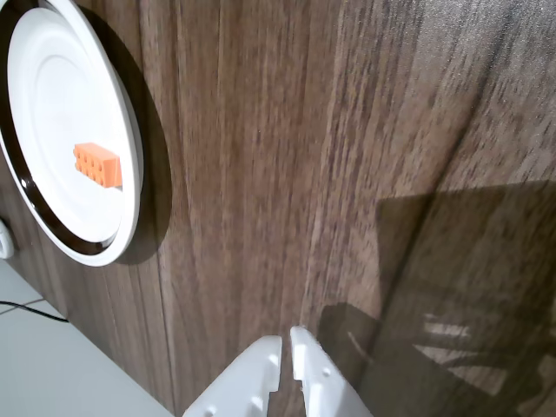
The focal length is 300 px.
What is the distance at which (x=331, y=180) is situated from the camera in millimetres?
122

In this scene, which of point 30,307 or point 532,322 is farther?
point 30,307

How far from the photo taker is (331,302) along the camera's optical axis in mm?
143

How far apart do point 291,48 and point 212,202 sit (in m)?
0.085

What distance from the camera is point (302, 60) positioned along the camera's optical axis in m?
0.114

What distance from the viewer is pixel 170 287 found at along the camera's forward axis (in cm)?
22.6

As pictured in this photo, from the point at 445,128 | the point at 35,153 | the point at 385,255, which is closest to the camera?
the point at 445,128

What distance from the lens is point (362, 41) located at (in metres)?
0.100

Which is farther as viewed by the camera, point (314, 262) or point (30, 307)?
point (30, 307)

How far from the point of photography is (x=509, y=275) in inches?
3.82

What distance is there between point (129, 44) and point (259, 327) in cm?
17.6

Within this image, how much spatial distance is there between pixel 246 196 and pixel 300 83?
0.058 metres

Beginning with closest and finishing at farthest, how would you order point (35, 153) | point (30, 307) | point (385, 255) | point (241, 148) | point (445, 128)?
point (445, 128) < point (385, 255) < point (241, 148) < point (35, 153) < point (30, 307)

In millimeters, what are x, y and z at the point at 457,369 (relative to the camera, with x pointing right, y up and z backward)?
(79, -55, -117)

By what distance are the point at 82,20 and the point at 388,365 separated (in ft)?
0.688

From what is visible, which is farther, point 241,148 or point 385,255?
point 241,148

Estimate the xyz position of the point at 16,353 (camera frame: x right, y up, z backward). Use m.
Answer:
(-0.342, -0.180, -0.432)

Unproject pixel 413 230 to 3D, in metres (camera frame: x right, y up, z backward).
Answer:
(0.058, -0.001, -0.110)

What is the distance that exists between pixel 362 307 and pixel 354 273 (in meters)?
0.017

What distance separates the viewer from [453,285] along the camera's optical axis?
108 mm

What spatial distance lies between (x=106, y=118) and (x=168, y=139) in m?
0.046

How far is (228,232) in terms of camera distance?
0.554ft

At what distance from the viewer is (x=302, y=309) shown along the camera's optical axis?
15.5 centimetres
